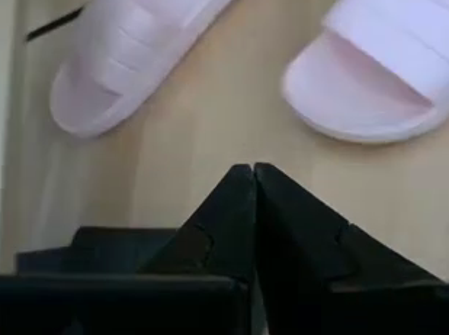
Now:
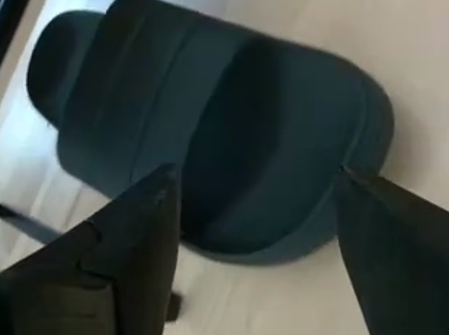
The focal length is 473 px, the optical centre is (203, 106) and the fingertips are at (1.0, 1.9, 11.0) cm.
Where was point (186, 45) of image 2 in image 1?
[139, 253]
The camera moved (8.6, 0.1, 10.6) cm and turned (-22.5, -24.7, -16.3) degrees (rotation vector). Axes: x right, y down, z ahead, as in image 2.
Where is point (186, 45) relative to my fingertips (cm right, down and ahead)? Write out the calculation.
In image 1: (139, 253)
Lens distortion: small
Corrected for the turn = (139, 253) rotated by (22.5, 24.7, 16.3) degrees = (334, 70)
Disparity in x = 334 − 186 = 148 px
Pixels from centre = 334 − 203 = 131 px
Depth = (focal length × move right − pixels from centre × move ahead) ÷ disparity = (473 × 8.6 − 131 × 10.6) ÷ 148 = (4067.8 − 1388.6) ÷ 148 = 2679.2 ÷ 148 = 18.1 cm
Right of the camera = (x − centre x) × depth ÷ focal length = (186 − 203) × 18.1 ÷ 473 = -0.7 cm
Down from the camera = (y − centre y) × depth ÷ focal length = (45 − 106) × 18.1 ÷ 473 = -2.3 cm
From the fingertips = (right, down, depth) − fingertips = (-0.7, -2.3, 18.1) − (1.0, 1.9, 11.0) = (-1.7, -4.2, 7.1) cm
If I closed now, would that point be between the fingertips? no
